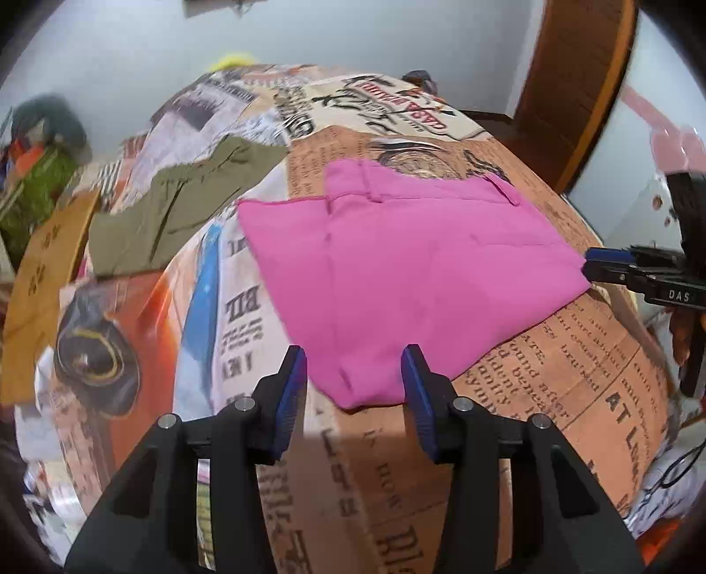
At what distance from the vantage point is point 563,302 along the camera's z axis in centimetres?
14.6

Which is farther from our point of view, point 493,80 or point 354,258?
point 493,80

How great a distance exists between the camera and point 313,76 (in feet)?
1.70

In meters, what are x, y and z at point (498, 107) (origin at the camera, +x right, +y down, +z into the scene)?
(1.229, -1.507, 1.696)

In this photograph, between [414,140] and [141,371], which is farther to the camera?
[414,140]

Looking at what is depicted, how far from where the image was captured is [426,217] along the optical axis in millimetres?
175

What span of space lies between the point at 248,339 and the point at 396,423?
3.57 inches

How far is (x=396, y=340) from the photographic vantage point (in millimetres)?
130

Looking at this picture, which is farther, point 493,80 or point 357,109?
point 493,80

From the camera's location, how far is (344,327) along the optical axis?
0.434 ft

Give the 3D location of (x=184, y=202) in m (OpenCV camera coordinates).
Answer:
(-0.244, -0.118, 0.322)

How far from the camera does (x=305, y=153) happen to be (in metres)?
0.26

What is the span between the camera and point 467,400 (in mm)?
75

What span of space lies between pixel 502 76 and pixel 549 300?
7.673ft

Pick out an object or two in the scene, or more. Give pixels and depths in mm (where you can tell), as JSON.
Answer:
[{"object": "bed", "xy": [550, 367]}, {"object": "olive pants", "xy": [176, 208], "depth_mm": 314}, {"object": "pink pants", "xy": [410, 261], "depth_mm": 154}]

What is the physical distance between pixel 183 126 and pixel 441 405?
637mm

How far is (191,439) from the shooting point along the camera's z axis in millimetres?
61

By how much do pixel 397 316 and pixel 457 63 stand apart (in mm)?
2014
